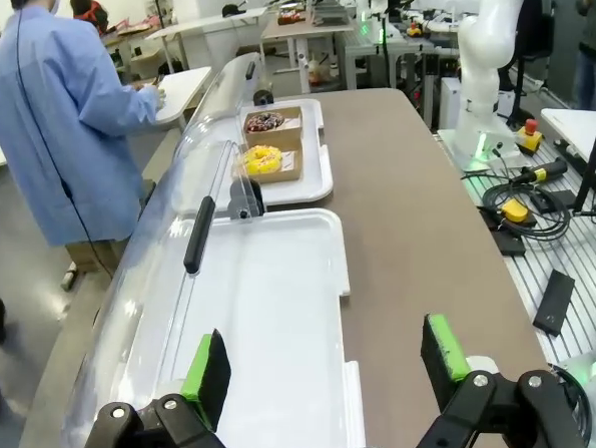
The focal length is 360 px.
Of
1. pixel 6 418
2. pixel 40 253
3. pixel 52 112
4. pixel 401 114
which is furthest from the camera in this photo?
pixel 40 253

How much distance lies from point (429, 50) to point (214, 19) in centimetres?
246.7

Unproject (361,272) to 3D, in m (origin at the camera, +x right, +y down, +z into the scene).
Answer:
(0.092, 0.070, 0.523)

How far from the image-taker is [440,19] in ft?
6.998

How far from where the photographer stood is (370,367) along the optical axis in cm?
40.9

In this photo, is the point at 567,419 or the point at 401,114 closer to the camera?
the point at 567,419

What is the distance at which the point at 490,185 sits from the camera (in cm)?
87.0

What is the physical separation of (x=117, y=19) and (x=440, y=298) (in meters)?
5.160

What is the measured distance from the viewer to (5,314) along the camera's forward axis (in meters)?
1.632

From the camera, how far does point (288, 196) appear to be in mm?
632

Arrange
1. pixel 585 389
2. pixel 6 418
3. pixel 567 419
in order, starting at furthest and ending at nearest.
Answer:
pixel 6 418 → pixel 585 389 → pixel 567 419

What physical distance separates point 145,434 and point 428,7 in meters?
2.722

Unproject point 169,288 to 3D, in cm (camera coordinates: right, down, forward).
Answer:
(-10.4, 5.2, 27.9)

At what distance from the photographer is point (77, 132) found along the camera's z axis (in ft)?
2.202

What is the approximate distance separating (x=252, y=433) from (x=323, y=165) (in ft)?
1.640

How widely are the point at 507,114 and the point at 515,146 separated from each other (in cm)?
133.2

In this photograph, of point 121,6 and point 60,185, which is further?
point 121,6

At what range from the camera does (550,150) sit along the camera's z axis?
3.102 ft

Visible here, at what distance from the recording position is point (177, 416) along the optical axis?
3.44 inches

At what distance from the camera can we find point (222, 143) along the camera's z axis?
1.549 feet

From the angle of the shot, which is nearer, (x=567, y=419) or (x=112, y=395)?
(x=567, y=419)

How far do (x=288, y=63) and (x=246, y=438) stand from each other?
4.483m

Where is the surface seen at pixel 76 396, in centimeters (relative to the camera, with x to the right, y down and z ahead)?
(-18.8, 14.7, 24.4)
